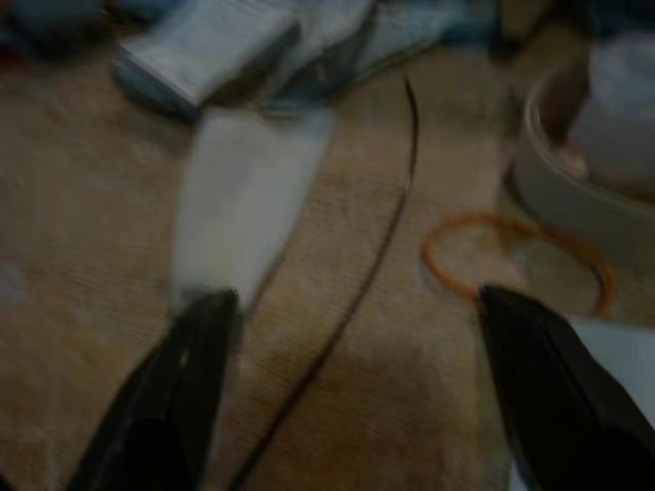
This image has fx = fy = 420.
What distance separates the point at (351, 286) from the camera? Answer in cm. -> 12.3 centimetres.
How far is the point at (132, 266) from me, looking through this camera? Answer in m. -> 0.130 metres.
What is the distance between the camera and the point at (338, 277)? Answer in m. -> 0.126 metres.
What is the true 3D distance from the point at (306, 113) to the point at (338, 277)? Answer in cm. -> 8.4 centimetres.
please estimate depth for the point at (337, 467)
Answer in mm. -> 95 millimetres.
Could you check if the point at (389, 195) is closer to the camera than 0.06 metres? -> No.
